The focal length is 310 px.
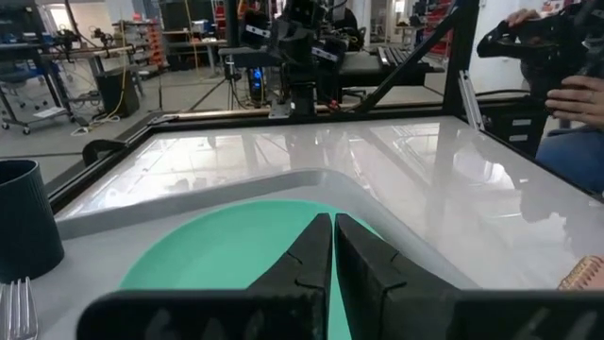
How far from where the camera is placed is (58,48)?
3319mm

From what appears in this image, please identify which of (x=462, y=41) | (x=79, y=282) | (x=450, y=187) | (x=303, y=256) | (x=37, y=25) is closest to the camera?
(x=303, y=256)

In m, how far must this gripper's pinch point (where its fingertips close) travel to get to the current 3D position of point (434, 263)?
0.194

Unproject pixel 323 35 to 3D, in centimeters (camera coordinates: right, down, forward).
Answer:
(3.3, -24.2, 53.5)

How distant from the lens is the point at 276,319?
0.116ft

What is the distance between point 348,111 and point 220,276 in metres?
0.460

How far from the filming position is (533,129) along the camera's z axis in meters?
0.729

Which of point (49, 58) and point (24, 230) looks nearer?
point (24, 230)

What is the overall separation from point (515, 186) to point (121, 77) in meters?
3.869

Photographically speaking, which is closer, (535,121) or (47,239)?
(47,239)

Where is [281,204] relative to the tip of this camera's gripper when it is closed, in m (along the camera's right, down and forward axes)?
(-0.037, 0.017, 0.246)

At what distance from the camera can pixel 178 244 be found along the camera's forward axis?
303 millimetres

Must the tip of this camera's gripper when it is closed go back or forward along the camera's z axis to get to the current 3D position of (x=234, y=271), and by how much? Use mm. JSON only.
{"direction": "forward", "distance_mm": 163}

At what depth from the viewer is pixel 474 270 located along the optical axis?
0.266m

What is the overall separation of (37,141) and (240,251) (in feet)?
11.134

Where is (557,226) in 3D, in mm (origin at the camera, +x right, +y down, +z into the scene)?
(260, 55, 311)

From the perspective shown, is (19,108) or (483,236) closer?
(483,236)

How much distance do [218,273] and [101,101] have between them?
402.4 cm

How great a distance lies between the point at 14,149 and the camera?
256.4cm

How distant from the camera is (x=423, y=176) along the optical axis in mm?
411

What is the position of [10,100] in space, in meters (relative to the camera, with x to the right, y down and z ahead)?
(-3.241, -0.800, 3.339)

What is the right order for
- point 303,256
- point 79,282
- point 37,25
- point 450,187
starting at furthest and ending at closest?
point 37,25, point 450,187, point 79,282, point 303,256

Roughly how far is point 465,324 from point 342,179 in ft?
1.192

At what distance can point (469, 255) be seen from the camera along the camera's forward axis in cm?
28.2

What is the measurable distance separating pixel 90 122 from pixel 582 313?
12.488ft

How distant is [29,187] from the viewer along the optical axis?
293mm

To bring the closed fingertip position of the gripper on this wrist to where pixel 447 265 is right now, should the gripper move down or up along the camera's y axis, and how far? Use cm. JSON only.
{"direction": "down", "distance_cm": 5.9}
